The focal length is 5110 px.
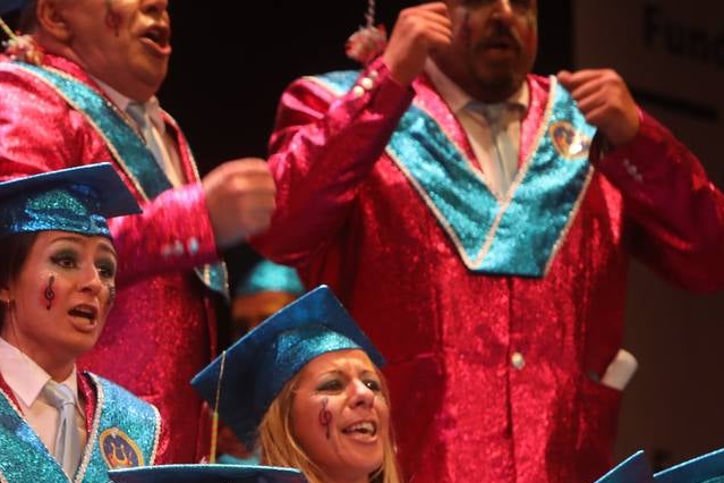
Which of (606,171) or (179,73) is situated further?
(179,73)

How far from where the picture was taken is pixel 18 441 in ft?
29.5

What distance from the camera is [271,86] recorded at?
15.2 metres

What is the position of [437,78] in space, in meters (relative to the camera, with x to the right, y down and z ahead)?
(0.17, -0.36, 11.23)

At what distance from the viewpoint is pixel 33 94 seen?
10.3 meters

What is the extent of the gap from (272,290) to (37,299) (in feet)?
18.9

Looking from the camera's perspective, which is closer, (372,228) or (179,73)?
(372,228)

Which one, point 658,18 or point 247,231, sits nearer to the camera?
point 247,231

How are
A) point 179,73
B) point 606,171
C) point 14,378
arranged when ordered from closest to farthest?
point 14,378, point 606,171, point 179,73

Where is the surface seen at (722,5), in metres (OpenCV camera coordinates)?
(1.13, -0.74, 16.08)

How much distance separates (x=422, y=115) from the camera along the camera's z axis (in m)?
11.0

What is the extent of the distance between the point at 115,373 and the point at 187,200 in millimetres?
502

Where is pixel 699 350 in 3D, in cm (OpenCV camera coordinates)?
(102, 33, 1553)

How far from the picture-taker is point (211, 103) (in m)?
14.9

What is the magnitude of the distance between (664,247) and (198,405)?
133 cm

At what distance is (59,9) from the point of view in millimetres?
10883

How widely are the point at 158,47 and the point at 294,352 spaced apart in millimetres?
1042

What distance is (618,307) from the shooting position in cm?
1104

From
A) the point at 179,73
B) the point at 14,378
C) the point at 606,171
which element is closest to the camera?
the point at 14,378

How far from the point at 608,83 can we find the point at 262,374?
115 cm

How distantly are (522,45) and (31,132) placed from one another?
149 centimetres

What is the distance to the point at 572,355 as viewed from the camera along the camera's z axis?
10666mm

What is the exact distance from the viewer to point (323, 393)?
9.89m
